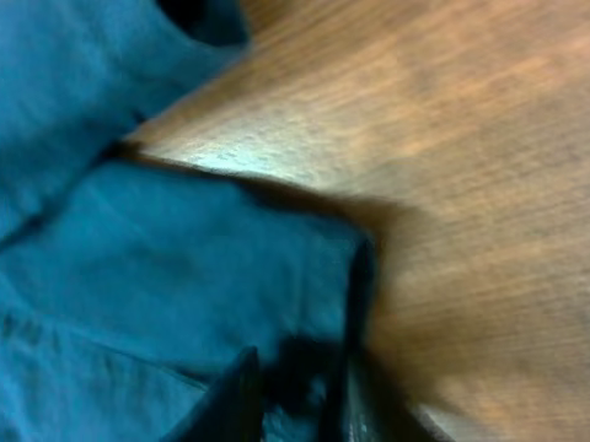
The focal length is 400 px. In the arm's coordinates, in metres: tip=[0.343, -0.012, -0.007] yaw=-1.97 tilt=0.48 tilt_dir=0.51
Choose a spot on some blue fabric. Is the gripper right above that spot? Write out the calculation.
Blue fabric: at (117, 269)
Going straight down, the gripper lands at: (314, 364)
Gap right in the picture: about -0.068 m
Gap up in the picture: about 0.016 m
Picture right, in the arm's axes = (cos(yaw), sin(yaw)) = (cos(-1.97), sin(-1.97)) = (-0.389, -0.921)
Picture up, in the arm's axes = (-sin(yaw), cos(yaw)) = (0.921, -0.389)
Move = gap right * picture right + gap up * picture up = -0.068 * (-0.389, -0.921) + 0.016 * (0.921, -0.389) = (0.041, 0.056) m
New position = tip + move = (0.343, -0.012) + (0.041, 0.056) = (0.384, 0.044) m
Distance to move = sqrt(0.041^2 + 0.056^2) = 0.069 m
Lined up (within 0.02 m)? 0.069 >= 0.02, so no
